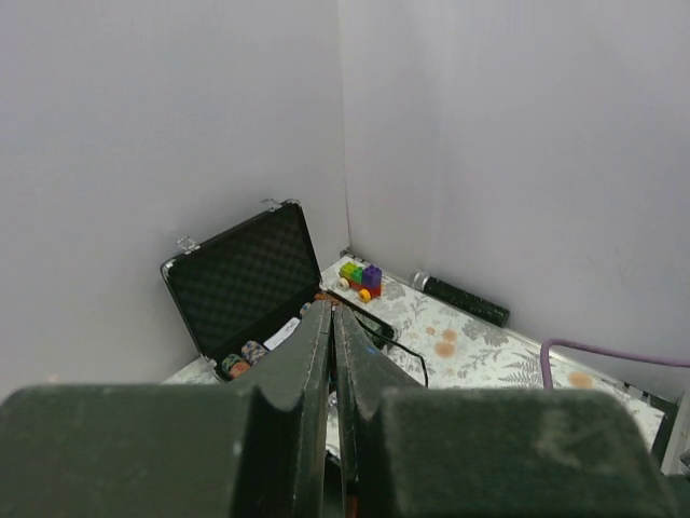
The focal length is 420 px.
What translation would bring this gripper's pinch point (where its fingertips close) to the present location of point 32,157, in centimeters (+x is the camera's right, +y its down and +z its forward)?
(-38.6, -15.3, 38.4)

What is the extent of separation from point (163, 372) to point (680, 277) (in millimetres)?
886

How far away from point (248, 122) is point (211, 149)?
0.277ft

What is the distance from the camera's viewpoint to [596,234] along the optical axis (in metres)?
0.68

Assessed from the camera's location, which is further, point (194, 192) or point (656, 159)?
point (194, 192)

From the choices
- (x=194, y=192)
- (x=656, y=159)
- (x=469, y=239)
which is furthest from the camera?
(x=469, y=239)

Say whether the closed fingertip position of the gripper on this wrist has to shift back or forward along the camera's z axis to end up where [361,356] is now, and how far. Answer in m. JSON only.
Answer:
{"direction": "back", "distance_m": 0.054}

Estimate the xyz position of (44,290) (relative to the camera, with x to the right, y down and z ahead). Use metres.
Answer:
(-0.418, 0.040, 0.599)

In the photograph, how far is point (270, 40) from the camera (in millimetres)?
714

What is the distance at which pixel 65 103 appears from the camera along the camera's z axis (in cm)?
53.7

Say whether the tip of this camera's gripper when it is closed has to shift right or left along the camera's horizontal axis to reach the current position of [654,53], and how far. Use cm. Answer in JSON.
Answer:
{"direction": "right", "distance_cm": 39.4}

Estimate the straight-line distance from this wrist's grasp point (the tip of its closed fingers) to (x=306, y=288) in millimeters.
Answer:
769

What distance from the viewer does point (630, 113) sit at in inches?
22.15

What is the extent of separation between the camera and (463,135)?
74.7cm

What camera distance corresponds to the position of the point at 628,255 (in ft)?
2.16

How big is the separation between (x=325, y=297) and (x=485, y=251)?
1.115 ft

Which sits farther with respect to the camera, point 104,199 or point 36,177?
point 104,199

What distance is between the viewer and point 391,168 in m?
0.90

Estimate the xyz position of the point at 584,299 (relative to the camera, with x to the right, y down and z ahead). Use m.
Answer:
(0.441, 0.065, 0.744)

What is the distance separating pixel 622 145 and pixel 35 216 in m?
0.81

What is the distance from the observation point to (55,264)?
23.51 inches

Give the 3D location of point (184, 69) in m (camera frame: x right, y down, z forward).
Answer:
(-0.228, -0.291, 0.631)

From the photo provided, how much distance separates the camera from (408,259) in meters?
1.00

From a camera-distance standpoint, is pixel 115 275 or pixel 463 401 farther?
pixel 115 275

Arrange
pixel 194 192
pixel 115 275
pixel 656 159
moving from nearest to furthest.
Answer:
pixel 656 159
pixel 115 275
pixel 194 192

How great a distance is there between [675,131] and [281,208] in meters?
0.62

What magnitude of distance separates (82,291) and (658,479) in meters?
0.74
